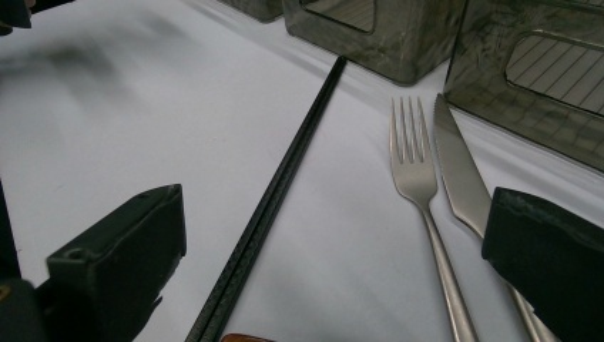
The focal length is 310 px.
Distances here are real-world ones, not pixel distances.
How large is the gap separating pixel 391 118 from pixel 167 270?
17.5cm

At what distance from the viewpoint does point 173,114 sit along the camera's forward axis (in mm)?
247

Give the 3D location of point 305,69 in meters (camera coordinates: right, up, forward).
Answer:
(0.003, 0.087, 0.264)

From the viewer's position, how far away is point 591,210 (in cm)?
15.4

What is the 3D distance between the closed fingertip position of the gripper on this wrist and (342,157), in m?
0.086

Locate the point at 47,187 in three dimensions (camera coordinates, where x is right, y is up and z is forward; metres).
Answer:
(-0.175, -0.011, 0.212)

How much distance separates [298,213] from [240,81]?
14.6 cm

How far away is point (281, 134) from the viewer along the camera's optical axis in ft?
0.708

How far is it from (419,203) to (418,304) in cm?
5.3

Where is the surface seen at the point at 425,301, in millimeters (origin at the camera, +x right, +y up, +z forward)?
(54, -57, 135)

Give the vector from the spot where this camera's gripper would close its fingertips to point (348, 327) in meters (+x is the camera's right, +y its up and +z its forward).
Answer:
(0.011, -0.060, 0.020)

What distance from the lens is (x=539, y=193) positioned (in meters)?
0.163

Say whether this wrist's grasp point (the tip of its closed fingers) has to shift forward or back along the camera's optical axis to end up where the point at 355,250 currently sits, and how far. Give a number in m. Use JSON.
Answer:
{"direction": "forward", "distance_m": 0.042}

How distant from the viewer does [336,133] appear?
0.687 feet

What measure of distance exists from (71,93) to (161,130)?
0.130m

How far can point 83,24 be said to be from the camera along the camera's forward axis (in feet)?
1.295

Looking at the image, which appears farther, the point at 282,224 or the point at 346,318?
the point at 282,224

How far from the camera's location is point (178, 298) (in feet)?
0.490

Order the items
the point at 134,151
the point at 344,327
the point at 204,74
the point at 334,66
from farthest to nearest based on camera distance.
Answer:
1. the point at 204,74
2. the point at 334,66
3. the point at 134,151
4. the point at 344,327

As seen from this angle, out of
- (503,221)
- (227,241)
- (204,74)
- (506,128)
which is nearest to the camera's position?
(503,221)

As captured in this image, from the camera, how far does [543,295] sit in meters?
0.070

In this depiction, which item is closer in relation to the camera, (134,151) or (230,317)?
(230,317)

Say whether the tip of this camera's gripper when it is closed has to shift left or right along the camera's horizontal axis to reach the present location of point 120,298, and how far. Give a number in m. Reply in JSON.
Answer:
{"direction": "left", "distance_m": 0.044}

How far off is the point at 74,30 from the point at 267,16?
25.7 cm

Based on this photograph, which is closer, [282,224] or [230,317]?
[230,317]

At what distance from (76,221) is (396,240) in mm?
189

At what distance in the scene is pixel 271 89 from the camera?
0.252 metres
